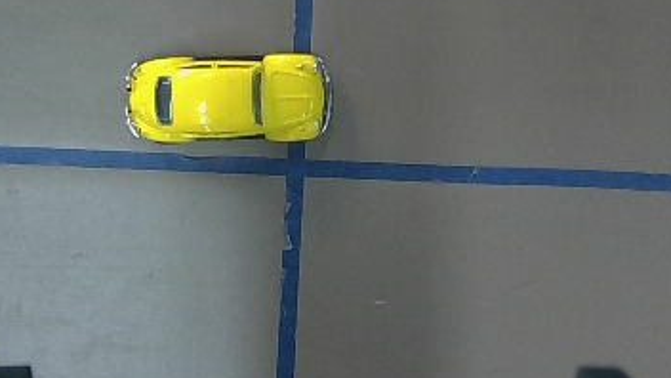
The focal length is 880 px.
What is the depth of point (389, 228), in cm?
50.1
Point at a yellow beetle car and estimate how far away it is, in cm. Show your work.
Position in the image: (275, 96)
Opposite edges: (126, 98), (330, 98)
Size in pixels = 330 − 126 = 204 px
True size ≈ 11.1 cm
Distance = focal length × true size ÷ size in pixels = 880 × 11.1 ÷ 204 = 47.9 cm
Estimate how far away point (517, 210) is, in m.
0.50
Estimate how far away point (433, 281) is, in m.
0.50
